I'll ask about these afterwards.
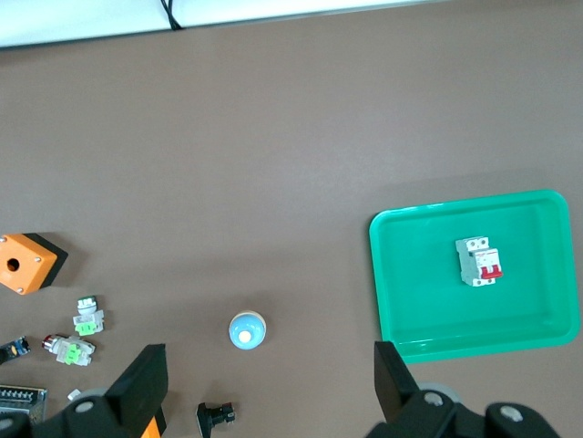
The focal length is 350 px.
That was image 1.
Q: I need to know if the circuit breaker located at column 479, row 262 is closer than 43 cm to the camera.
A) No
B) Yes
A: A
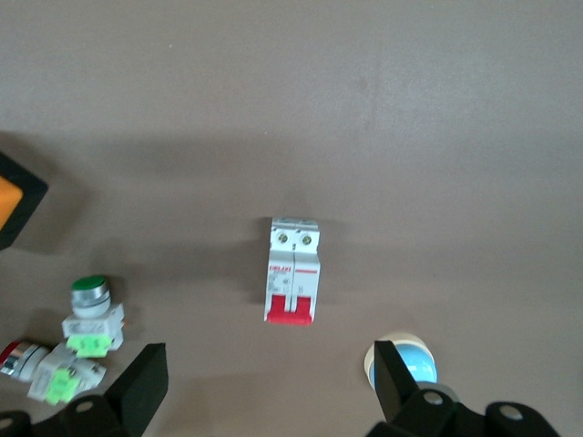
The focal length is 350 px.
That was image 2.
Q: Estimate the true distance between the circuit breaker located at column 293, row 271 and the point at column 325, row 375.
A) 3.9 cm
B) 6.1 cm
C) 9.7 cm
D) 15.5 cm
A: D
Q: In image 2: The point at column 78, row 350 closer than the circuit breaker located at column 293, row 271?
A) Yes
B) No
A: B
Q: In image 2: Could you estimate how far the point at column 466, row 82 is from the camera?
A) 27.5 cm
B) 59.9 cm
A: A
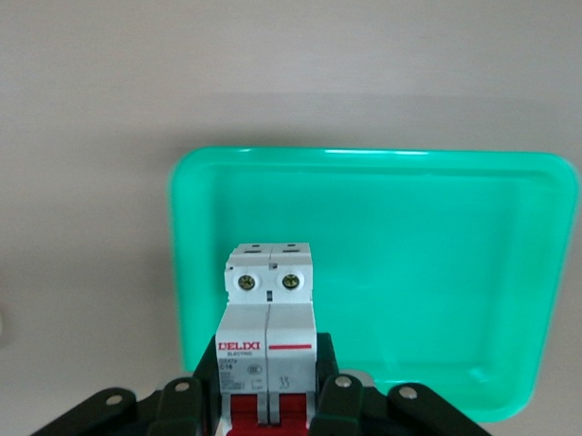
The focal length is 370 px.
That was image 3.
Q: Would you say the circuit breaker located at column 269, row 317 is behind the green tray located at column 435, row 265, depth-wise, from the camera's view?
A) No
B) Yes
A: A
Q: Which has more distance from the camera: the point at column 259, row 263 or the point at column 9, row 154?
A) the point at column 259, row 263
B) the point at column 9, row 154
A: B
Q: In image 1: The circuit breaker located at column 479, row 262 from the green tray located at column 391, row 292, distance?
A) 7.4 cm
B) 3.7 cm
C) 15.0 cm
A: C
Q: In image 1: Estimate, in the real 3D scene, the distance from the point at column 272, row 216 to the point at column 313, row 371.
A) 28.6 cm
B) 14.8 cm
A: A
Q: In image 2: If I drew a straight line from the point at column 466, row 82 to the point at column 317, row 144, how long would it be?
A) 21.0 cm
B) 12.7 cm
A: B
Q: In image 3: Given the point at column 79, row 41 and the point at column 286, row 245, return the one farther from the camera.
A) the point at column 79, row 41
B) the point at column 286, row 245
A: A
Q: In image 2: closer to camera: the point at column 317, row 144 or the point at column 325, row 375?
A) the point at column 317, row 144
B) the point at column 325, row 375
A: A
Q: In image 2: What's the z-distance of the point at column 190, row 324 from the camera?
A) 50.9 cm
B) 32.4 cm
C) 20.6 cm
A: B
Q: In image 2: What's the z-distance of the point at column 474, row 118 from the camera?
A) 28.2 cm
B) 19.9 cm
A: A
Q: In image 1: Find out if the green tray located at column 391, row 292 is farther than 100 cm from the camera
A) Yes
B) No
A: B
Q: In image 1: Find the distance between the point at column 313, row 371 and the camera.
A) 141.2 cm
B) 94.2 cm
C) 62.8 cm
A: C
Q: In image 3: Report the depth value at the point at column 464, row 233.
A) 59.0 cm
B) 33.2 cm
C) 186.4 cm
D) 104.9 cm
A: B
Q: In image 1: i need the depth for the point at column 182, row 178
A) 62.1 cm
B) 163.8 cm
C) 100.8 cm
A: A
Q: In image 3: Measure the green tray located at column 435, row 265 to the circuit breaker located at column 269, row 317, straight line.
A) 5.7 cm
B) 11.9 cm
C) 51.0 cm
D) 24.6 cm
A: D
